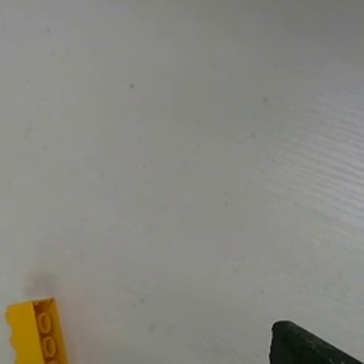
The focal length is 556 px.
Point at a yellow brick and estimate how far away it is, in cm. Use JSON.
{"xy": [39, 349], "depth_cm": 34.8}
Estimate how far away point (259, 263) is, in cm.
33.0
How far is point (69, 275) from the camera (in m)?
0.37
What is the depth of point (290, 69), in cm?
32.3
